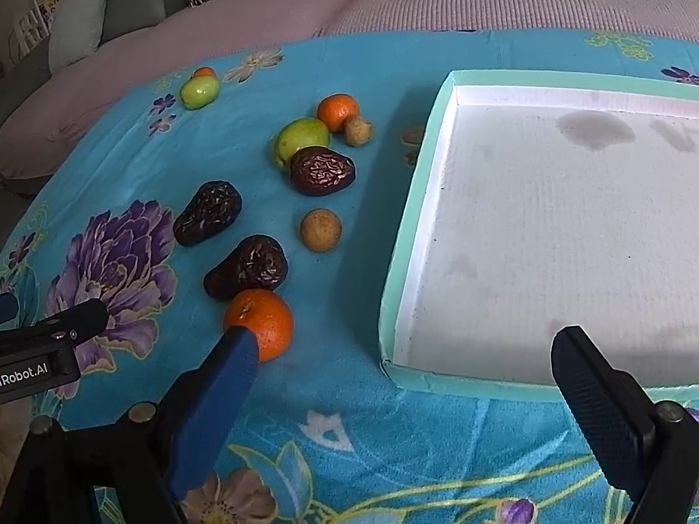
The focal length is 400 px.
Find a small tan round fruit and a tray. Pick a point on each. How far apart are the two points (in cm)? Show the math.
Small tan round fruit: pixel (320, 228), depth ≈ 22.8 cm
Tray: pixel (667, 219), depth ≈ 20.2 cm
Gap across the image ≈ 20.9 cm
Depth gap = 22.8 − 20.2 = 2.6 cm
Straight-line distance = √(gap across the image² + depth gap²) = √(20.9² + 2.6²) = 21.1 cm
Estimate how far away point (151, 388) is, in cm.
18.7
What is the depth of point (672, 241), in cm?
19.2
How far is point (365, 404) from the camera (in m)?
0.173
